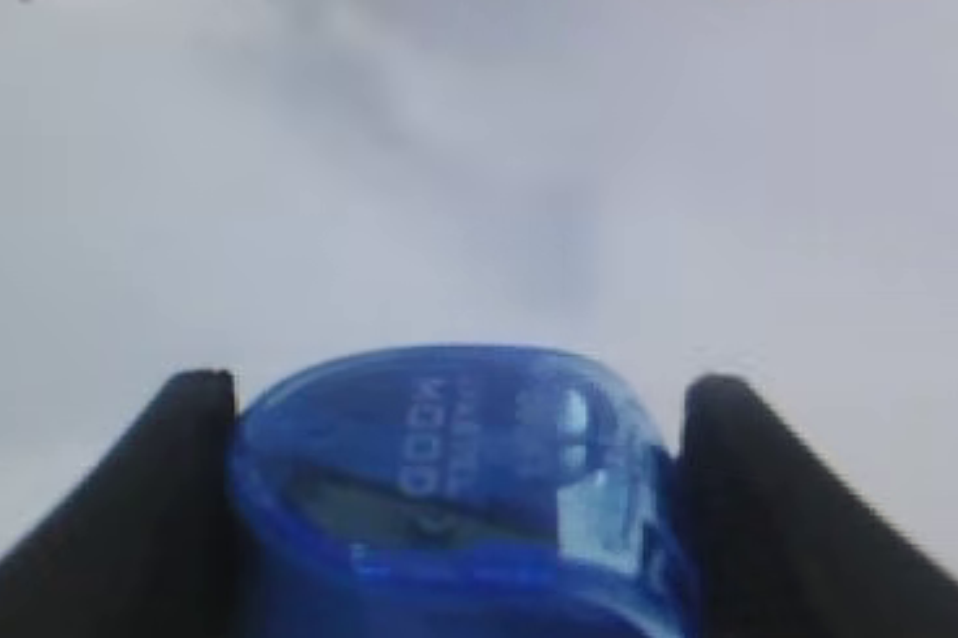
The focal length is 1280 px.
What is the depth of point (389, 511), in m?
0.094
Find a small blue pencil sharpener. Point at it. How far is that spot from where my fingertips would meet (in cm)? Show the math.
Where the fingertips would meet: pixel (458, 469), depth ≈ 12.0 cm
Small blue pencil sharpener: pixel (469, 589), depth ≈ 9.0 cm
Ahead = object depth - fingertip depth = 9.0 - 12.0 = -3.0 cm
Right of the fingertips ≈ 0.0 cm
Down from the fingertips ≈ 0.0 cm
Straight-line distance = sqrt(ahead^2 + right^2 + down^2) = sqrt((-3.0)^2 + 0.0^2 + 0.0^2) = 3.0 cm
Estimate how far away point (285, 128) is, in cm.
16.6
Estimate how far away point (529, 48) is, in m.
0.160
